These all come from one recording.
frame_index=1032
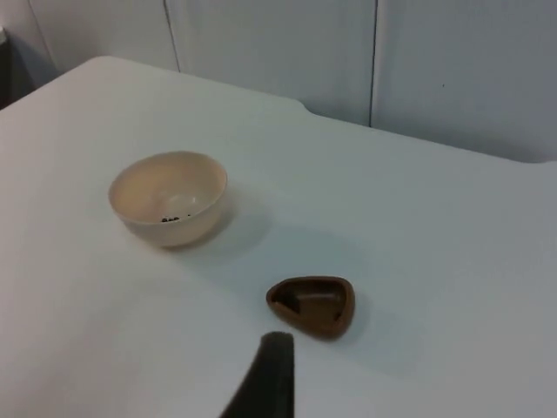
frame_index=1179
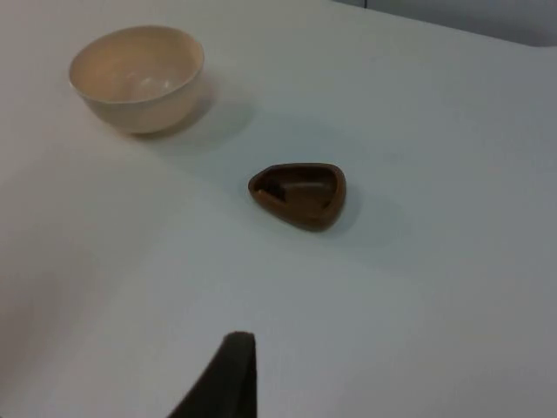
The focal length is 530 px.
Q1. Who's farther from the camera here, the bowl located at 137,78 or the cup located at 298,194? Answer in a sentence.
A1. It's the bowl.

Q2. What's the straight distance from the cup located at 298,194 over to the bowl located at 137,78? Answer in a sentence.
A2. I get 26.7 cm.

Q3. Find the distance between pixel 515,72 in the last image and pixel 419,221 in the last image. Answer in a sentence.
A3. It's about 27.6 cm.

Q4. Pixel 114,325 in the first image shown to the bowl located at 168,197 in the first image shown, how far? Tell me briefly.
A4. Around 20.4 cm.

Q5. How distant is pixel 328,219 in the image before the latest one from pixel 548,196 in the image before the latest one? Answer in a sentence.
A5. I get 28.7 cm.

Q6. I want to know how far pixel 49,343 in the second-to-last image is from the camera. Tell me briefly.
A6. Estimated at 56.9 cm.

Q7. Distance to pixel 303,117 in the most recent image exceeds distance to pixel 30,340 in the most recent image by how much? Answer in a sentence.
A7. The gap is 17.0 cm.

